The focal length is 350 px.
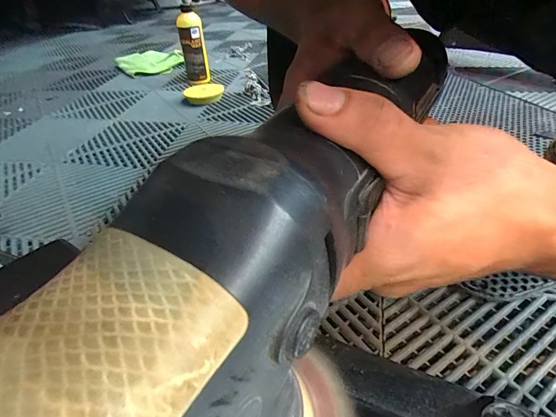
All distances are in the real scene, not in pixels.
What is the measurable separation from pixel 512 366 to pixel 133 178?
575 millimetres

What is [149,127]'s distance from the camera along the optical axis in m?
0.768

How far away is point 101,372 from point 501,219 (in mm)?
145

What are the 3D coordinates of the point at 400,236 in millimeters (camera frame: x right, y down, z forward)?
(48, 11, 139)

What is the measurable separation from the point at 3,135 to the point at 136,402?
937 millimetres

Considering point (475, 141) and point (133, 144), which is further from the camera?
point (133, 144)

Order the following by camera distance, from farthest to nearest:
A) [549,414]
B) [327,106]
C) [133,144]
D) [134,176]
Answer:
[133,144] > [134,176] > [549,414] > [327,106]

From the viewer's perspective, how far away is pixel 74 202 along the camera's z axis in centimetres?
55.8

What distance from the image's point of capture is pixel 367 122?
12.7 centimetres

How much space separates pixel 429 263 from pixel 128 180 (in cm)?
56.6

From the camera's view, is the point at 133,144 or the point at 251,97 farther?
the point at 251,97

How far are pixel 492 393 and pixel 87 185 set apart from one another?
613 millimetres

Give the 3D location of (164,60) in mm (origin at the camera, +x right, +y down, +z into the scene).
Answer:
(-360, -472, 1125)

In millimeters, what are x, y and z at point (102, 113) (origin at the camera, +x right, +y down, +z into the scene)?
(-418, -227, 843)

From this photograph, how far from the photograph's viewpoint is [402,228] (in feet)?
0.455

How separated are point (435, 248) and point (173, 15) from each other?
7.886ft

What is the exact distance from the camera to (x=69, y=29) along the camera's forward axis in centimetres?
169.7

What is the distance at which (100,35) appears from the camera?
5.318 feet

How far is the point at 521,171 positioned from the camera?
14.1 cm

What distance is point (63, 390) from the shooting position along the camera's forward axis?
0.230ft

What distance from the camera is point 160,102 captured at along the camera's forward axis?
855 mm

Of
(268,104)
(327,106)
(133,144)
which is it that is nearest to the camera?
(327,106)
